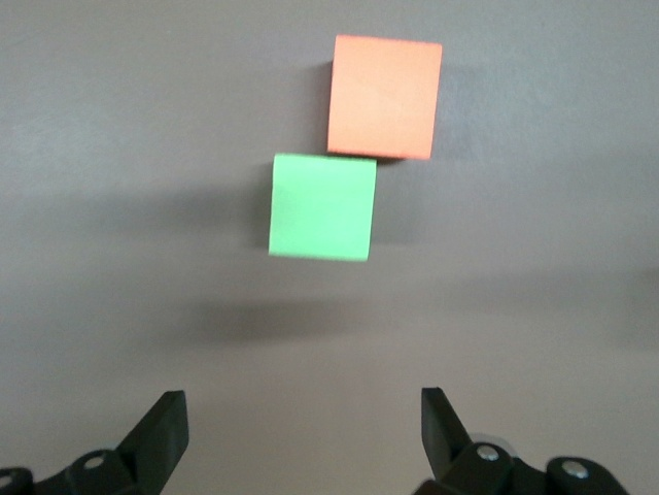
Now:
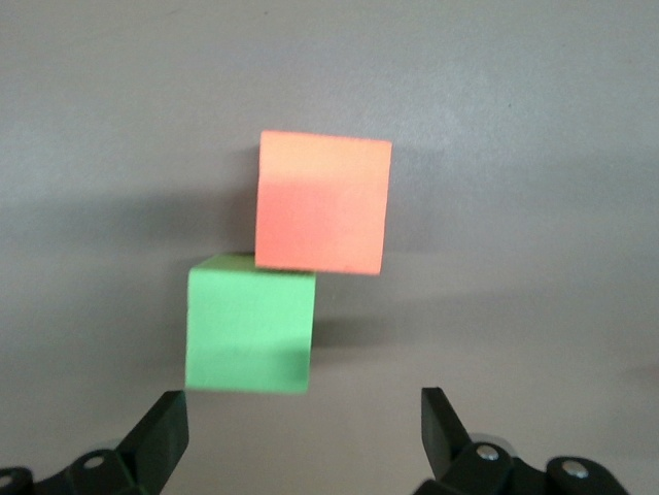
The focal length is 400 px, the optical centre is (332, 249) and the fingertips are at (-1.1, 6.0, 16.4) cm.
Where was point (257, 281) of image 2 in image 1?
[329, 164]
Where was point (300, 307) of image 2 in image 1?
[363, 187]
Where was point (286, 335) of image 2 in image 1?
[352, 211]
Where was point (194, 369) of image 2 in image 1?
[275, 239]
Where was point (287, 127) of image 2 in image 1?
[356, 34]
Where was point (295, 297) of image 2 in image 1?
[359, 178]
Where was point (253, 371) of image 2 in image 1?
[324, 241]
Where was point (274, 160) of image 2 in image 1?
[345, 59]
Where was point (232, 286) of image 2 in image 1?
[308, 168]
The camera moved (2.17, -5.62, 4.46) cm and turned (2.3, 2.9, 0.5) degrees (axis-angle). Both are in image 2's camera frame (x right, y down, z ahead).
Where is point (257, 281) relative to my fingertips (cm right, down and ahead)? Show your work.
Same point in image 1: (329, 164)
Lens distortion: small
Without the rotation = (329, 164) rotated by (-2.3, -2.9, -0.5) degrees = (308, 181)
Disparity in y = 181 - 281 = -100 px
Pixels from centre = 181 - 249 = -68 px
Depth = (focal length * move down - pixels from centre * move ahead) / disparity = (400 * (-5.62) - (-68) * 4.46) / (-100) = (-2248 - (-303.28)) / (-100) = -1944.72 / (-100) = 19.4 cm
Right of the camera = (x - centre x) * depth / focal length = (257 - 332) * 19.4 / 400 = -3.6 cm
Down from the camera = (y - centre y) * depth / focal length = (281 - 249) * 19.4 / 400 = 1.6 cm
Offset = (right, down, depth) - fingertips = (-3.6, 1.6, 19.4) - (-1.1, 6.0, 16.4) = (-2.5, -4.4, 3.0) cm
Between the fingers? no
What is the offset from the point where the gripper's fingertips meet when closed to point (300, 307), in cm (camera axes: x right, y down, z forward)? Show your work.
Same point in image 1: (363, 187)
Lens distortion: small
Without the rotation = (363, 187) rotated by (-2.3, -2.9, -0.5) degrees = (342, 203)
Disparity in y = 203 - 307 = -104 px
Pixels from centre = 203 - 249 = -46 px
Depth = (focal length * move down - pixels from centre * move ahead) / disparity = (400 * (-5.62) - (-46) * 4.46) / (-104) = (-2248 - (-205.16)) / (-104) = -2042.84 / (-104) = 19.6 cm
Right of the camera = (x - centre x) * depth / focal length = (300 - 332) * 19.6 / 400 = -1.6 cm
Down from the camera = (y - centre y) * depth / focal length = (307 - 249) * 19.6 / 400 = 2.8 cm
Offset = (right, down, depth) - fingertips = (-1.6, 2.8, 19.6) - (-1.1, 6.0, 16.4) = (-0.5, -3.2, 3.2) cm
Between the fingers? no
